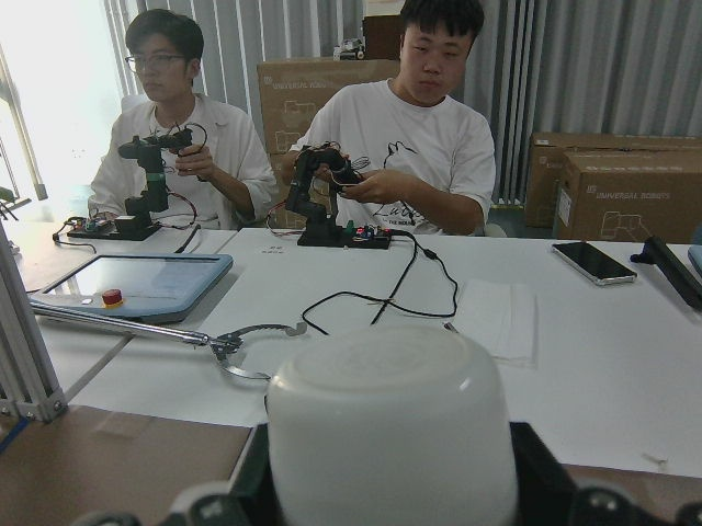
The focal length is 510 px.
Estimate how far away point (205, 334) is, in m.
0.76
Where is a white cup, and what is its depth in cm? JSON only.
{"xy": [389, 422], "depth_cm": 10.5}
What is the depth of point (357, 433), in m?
0.10
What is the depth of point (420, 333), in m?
0.14
